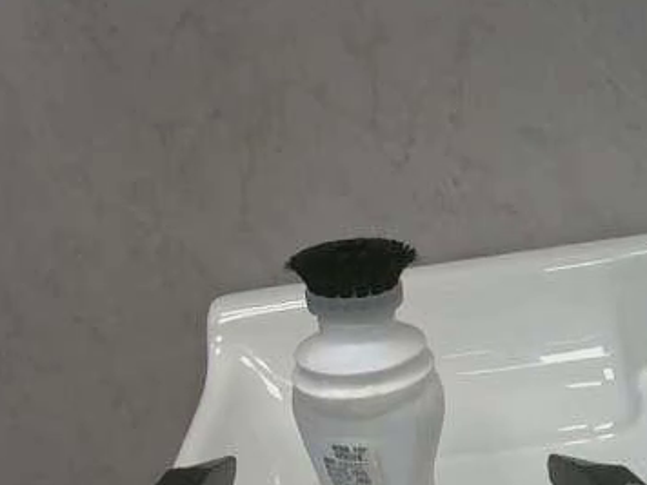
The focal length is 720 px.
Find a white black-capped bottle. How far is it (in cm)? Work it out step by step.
Position in the image: (362, 407)
Opposite edges: (291, 387), (440, 383)
Span in pixels = √((440 - 291)² + (387 - 383)²) = 149 px
True span ≈ 4.1 cm
Depth = focal length × true span / span in pixels = 720 × 4.1 / 149 = 19.8 cm
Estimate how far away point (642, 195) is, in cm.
38.2
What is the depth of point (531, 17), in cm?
34.8
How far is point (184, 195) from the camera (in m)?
0.389
